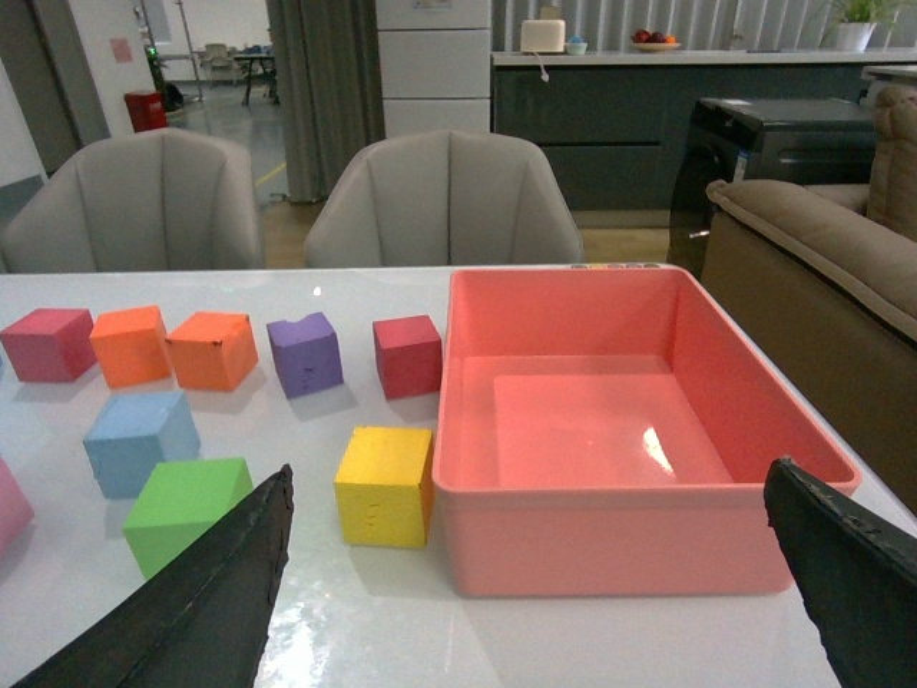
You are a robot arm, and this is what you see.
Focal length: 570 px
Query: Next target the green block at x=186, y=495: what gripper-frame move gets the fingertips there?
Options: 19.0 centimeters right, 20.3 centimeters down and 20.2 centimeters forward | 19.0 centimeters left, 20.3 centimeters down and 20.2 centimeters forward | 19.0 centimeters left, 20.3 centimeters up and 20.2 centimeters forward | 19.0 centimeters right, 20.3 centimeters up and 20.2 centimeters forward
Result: 19.0 centimeters left, 20.3 centimeters down and 20.2 centimeters forward
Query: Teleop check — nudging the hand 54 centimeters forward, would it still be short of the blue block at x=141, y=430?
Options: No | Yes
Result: No
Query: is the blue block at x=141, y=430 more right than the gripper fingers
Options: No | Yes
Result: No
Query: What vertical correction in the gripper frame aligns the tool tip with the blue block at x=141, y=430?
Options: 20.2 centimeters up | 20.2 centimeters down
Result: 20.2 centimeters down
